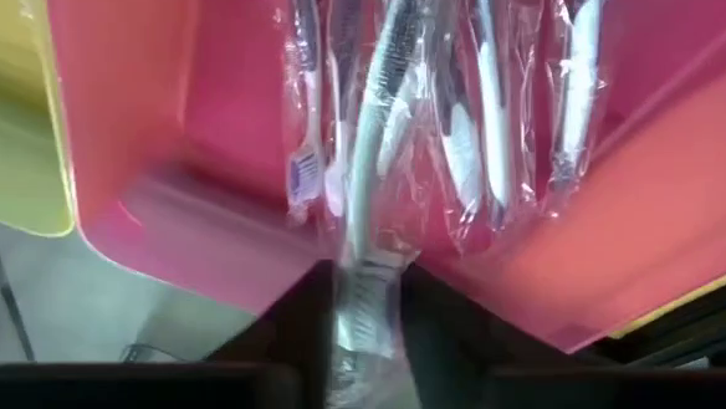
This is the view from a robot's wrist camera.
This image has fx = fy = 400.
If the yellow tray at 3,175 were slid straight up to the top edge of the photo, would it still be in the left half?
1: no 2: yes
2
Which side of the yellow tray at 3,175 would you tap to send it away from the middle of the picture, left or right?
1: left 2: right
2
